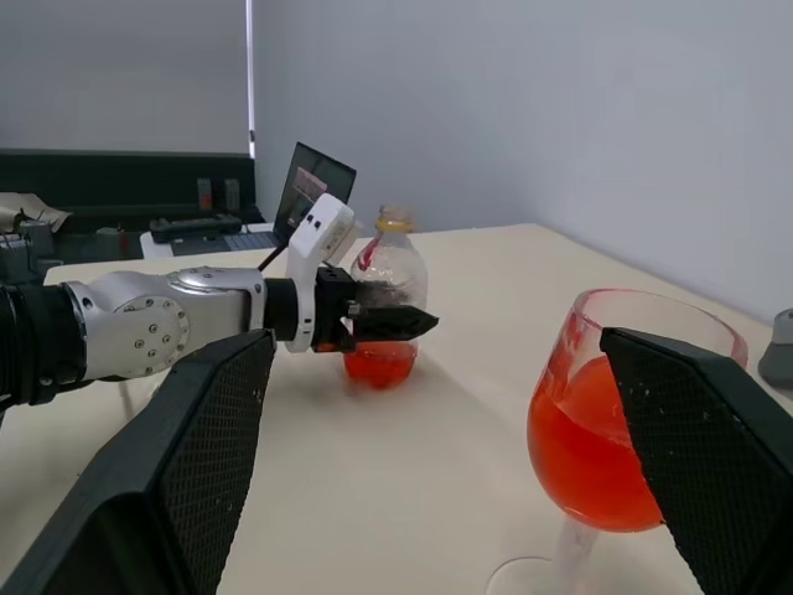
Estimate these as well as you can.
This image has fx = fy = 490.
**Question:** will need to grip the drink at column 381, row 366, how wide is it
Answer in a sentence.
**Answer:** The true width of the drink at column 381, row 366 is 5.6 centimeters.

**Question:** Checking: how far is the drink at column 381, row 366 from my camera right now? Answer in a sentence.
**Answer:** The z-distance from the camera to the drink at column 381, row 366 is 38.8 centimeters.

